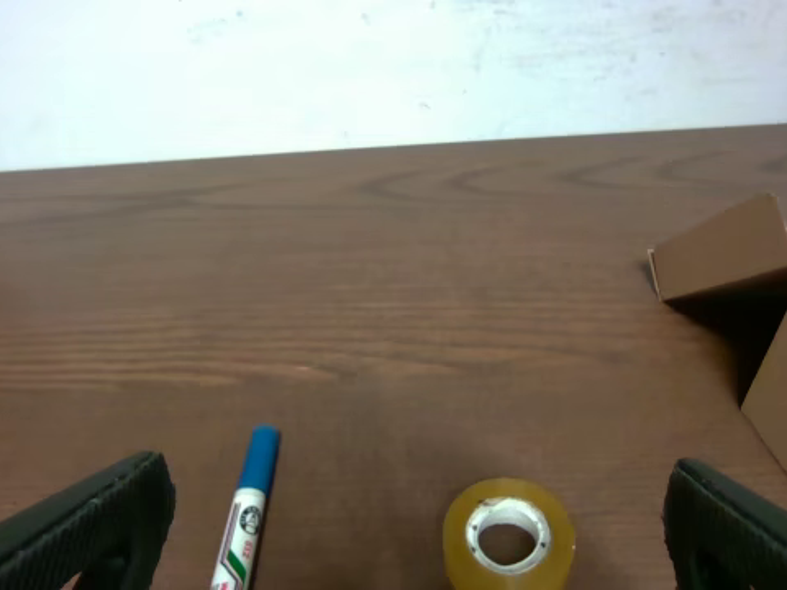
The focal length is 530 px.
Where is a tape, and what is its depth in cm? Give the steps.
Position in the image: (502, 500)
Edge pixels: (443, 534), (574, 534)
Size in the image = 574 − 443 = 131 px
Actual size ≈ 5.6 cm
Depth = focal length × actual size / size in the image = 530 × 5.6 / 131 = 22.7 cm
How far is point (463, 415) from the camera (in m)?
0.30
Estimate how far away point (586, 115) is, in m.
0.58
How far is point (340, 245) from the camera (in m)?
0.45
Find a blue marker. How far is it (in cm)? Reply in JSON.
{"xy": [230, 559], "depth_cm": 22.8}
